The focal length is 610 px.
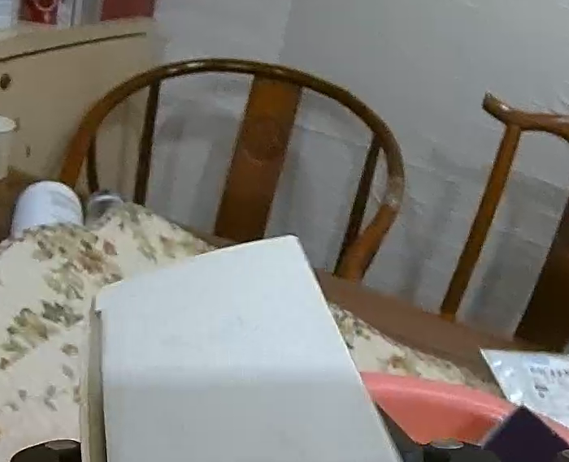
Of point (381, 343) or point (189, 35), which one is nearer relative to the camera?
point (381, 343)

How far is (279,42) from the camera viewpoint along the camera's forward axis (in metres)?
1.402

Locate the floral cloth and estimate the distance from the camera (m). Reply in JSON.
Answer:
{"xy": [7, 322], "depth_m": 0.398}

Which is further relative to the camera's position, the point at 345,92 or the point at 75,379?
the point at 345,92

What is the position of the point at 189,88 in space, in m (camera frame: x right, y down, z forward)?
(-0.227, -0.349, 1.443)

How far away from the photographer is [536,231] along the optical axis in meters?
1.383

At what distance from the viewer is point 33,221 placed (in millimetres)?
525

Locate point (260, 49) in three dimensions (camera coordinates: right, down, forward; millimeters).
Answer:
(-55, -436, 1413)

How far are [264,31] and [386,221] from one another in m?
0.629

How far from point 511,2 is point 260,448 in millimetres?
1340

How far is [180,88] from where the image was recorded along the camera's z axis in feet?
4.755

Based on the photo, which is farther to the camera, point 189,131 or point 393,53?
point 189,131

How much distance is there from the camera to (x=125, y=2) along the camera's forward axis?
1.235 metres

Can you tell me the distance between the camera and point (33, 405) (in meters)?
0.355

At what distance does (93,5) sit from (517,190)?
1013mm

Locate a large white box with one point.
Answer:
[235, 389]

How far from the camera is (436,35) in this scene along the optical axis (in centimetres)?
128.9

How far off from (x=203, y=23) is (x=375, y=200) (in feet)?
1.959

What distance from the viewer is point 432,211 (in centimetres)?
143.6
